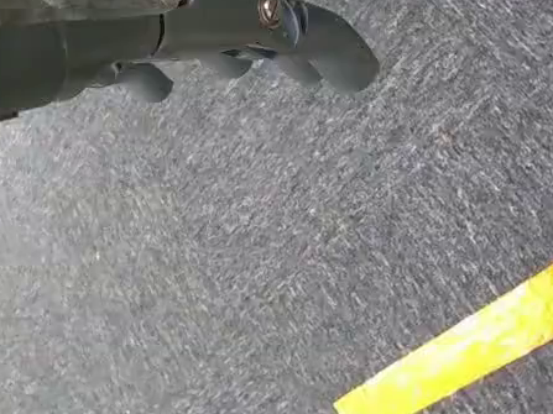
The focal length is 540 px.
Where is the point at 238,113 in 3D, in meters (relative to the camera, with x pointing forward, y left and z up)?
(0.804, 0.058, 0.139)

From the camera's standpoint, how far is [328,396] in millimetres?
705

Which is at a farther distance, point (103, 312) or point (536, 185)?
point (103, 312)

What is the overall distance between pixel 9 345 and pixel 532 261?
49.38 inches

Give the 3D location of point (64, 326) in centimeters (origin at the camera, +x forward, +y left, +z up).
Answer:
(114.4, 46.9, -26.6)

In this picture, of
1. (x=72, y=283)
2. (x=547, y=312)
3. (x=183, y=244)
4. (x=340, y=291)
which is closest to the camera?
(x=547, y=312)

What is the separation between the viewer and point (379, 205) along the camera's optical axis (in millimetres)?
655

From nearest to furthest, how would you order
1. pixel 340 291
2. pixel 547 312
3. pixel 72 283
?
pixel 547 312 < pixel 340 291 < pixel 72 283

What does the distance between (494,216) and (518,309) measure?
0.096 metres

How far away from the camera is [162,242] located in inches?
36.39

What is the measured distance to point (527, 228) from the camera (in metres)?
0.550

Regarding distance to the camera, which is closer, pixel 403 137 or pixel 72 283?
pixel 403 137

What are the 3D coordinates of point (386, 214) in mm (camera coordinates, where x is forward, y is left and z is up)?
(649, -128, -9)

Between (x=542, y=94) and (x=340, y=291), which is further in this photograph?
(x=340, y=291)

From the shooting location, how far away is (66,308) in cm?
113.8

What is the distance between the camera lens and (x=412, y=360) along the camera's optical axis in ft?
2.058

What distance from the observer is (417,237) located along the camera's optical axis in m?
0.623

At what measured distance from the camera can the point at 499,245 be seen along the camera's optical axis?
567mm

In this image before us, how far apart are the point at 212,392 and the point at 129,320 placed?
0.791 ft

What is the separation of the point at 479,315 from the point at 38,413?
108.7cm

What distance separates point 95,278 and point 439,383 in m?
0.714

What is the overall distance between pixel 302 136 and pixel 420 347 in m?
0.304

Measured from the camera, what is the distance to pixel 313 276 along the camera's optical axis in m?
0.717
